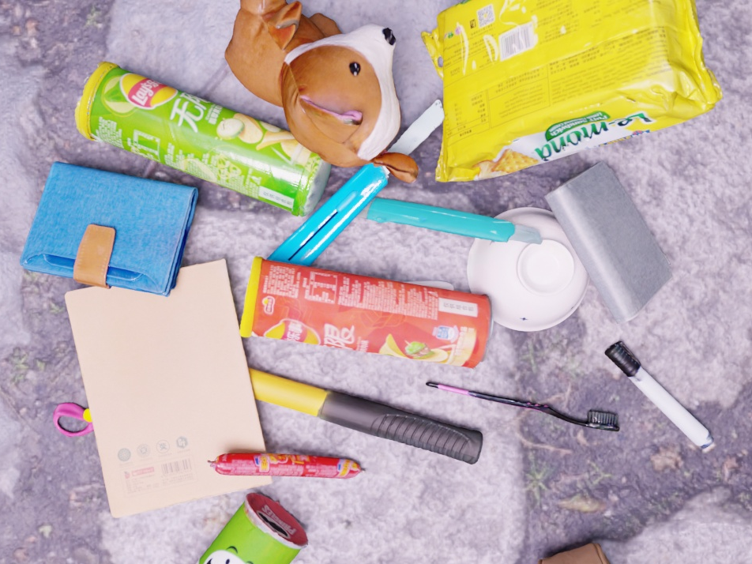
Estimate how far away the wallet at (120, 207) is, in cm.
63.6
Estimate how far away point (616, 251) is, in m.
0.64
